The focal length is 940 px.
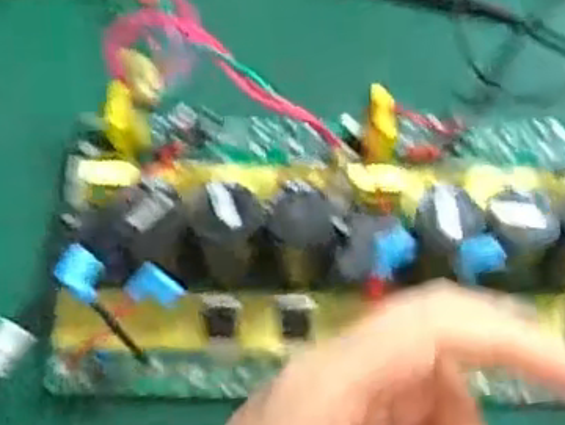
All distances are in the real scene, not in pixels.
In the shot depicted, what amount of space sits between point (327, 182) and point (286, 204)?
0.051 meters

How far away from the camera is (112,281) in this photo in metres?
0.380

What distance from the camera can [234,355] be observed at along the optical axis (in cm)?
39.9

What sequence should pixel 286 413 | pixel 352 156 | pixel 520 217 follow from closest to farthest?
1. pixel 286 413
2. pixel 520 217
3. pixel 352 156

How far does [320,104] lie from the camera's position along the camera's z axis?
472 millimetres

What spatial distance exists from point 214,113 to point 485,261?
0.159m

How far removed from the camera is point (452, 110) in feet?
1.485

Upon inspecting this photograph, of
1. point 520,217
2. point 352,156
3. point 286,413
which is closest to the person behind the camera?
point 286,413

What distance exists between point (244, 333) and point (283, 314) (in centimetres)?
1.8

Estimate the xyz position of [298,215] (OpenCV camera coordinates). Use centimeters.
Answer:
(0.7, 0.1, 38.4)

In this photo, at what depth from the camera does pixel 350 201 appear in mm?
430

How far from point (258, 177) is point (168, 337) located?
9.0cm

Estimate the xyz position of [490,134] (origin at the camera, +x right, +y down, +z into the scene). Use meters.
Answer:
(0.102, -0.038, 0.453)

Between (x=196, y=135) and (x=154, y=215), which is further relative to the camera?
(x=196, y=135)

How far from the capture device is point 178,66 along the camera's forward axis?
18.29 inches

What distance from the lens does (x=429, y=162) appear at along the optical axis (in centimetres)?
44.4

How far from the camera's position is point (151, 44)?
0.462 m

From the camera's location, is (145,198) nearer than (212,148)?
Yes

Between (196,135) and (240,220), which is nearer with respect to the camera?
(240,220)

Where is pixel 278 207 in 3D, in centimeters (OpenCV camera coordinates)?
(-0.2, -0.2, 38.5)

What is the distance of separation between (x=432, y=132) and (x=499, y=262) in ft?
0.316

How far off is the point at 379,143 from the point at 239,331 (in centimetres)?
10.7

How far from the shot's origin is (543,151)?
1.460 feet
